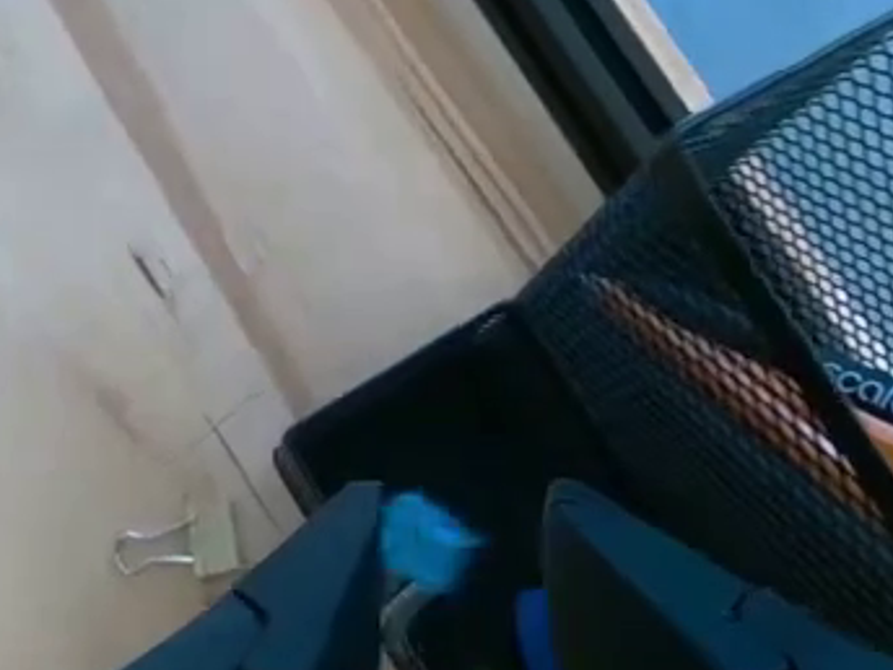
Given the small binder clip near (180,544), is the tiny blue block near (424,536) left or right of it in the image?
right
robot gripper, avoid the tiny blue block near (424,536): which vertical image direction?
up
